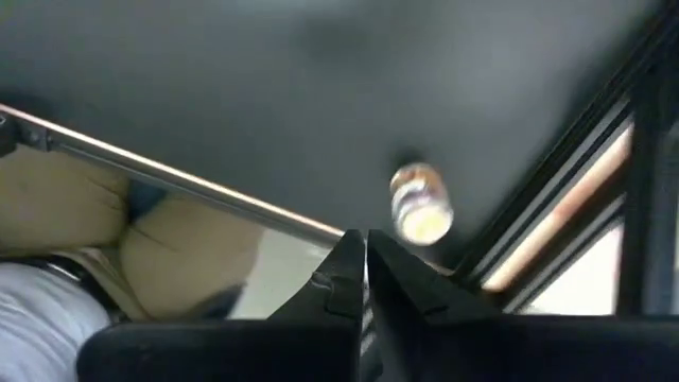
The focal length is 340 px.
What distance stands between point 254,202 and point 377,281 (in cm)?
27.2

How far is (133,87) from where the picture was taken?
0.926 feet

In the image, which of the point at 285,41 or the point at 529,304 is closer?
the point at 285,41

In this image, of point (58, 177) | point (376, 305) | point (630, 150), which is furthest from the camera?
point (58, 177)

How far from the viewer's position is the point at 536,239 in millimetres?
323

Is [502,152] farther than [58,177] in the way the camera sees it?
No

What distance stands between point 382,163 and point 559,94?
0.473 ft

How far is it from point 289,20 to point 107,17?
136 mm

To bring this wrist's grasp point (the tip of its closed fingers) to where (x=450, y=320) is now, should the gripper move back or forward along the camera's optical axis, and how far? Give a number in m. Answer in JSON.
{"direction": "back", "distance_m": 0.053}

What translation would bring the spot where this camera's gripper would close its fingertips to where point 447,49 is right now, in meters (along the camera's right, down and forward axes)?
(0.068, -0.118, 0.137)

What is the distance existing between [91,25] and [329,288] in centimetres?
29.9

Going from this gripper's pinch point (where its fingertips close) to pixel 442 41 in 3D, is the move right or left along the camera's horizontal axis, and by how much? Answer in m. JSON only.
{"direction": "right", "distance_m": 0.064}

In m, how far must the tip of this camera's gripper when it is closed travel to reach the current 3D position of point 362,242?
0.02

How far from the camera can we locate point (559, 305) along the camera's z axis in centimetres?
35.8

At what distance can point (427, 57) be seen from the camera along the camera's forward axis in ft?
0.82

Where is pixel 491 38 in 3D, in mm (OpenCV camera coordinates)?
(108, -104, 239)

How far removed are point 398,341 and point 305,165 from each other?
0.25m

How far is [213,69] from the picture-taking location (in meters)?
0.27

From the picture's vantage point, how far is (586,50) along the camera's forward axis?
0.779ft

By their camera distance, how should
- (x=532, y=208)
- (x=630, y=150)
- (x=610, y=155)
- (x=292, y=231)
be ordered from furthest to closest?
(x=292, y=231)
(x=532, y=208)
(x=610, y=155)
(x=630, y=150)

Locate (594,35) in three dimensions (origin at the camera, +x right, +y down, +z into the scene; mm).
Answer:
(176, -104, 232)

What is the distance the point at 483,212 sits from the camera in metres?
0.32

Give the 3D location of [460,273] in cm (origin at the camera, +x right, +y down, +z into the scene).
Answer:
(12.7, 8.8, 35.4)

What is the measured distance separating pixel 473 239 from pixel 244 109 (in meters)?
0.25

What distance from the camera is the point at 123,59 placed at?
0.885 ft

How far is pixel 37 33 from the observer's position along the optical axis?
26.3 centimetres

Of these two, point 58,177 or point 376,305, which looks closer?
point 376,305
